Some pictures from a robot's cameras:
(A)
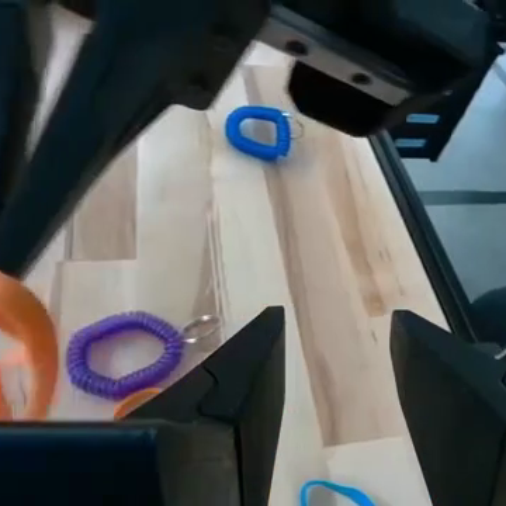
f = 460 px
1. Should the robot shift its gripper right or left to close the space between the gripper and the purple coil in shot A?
Left.
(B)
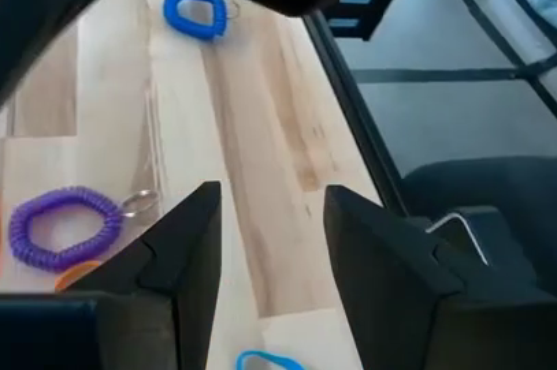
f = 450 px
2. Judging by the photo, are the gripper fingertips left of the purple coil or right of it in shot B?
Right.
